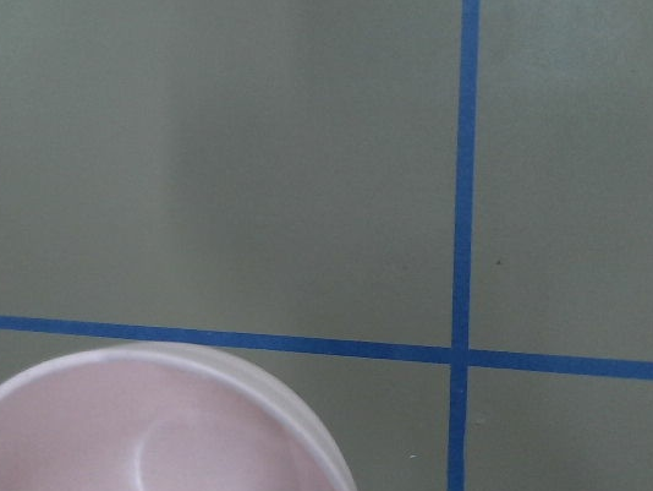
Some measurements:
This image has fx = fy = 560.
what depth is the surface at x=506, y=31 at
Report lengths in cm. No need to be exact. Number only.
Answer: 34
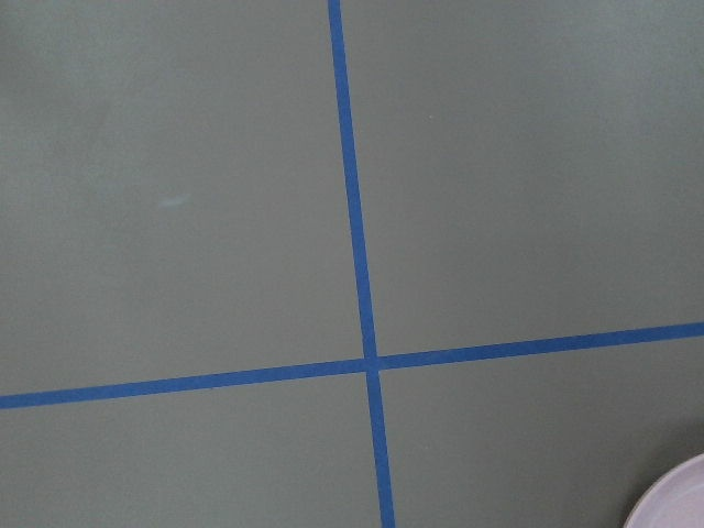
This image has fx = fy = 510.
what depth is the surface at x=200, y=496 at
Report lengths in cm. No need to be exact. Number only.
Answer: 39
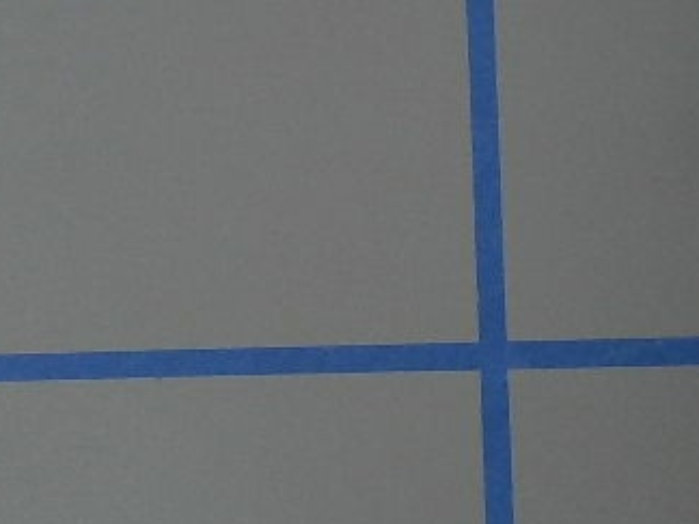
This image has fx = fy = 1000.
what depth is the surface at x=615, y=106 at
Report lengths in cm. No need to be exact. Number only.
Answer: 37
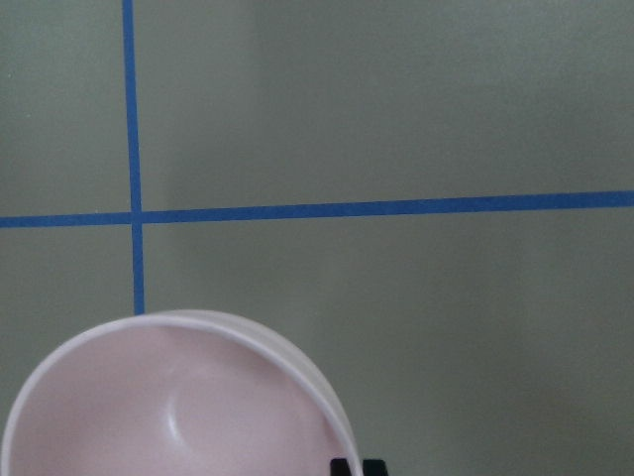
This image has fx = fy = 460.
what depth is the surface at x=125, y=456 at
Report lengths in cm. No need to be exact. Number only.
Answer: 20
